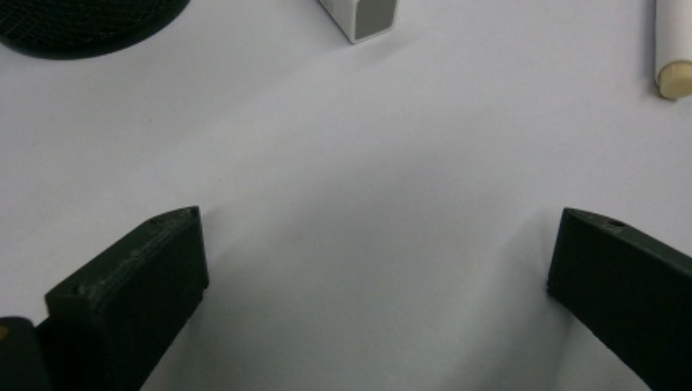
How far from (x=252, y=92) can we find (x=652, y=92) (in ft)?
0.47

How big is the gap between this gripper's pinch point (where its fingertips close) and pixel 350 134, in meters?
0.03

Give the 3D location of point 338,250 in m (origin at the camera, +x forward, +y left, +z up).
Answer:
(0.101, 0.002, -0.015)

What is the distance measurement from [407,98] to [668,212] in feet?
0.28

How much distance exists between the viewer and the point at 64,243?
10.2 cm

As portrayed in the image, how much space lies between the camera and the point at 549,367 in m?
0.09

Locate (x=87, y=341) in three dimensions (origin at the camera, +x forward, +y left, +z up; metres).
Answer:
(0.051, 0.038, -0.021)

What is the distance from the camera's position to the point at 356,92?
126 millimetres

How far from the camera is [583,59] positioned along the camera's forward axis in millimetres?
133

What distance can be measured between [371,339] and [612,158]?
0.10 m

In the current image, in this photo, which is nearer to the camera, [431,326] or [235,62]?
[431,326]

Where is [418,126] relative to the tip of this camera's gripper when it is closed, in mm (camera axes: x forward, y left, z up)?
(6, -15, 31)

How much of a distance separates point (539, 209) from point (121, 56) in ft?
0.52

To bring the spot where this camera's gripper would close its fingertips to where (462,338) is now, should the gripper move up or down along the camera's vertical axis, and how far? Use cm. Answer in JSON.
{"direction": "down", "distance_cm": 2.9}

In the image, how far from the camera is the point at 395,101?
0.407 ft

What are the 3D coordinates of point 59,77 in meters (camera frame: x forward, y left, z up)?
(0.130, 0.106, 0.044)

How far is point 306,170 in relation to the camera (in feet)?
0.37

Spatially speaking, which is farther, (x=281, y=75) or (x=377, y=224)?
(x=281, y=75)

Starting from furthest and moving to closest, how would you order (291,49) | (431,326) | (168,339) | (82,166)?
(291,49), (82,166), (431,326), (168,339)

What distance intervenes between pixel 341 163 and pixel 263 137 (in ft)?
0.09

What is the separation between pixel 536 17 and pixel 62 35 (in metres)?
0.18

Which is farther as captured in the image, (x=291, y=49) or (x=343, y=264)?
(x=291, y=49)

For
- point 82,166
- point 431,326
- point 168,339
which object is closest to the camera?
point 168,339

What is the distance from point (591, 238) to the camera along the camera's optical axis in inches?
2.88

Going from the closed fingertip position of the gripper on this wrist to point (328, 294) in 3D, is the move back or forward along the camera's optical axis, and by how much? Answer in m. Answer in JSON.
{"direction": "back", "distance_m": 0.018}

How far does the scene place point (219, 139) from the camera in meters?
0.12

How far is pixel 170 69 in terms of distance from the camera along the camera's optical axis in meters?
0.13
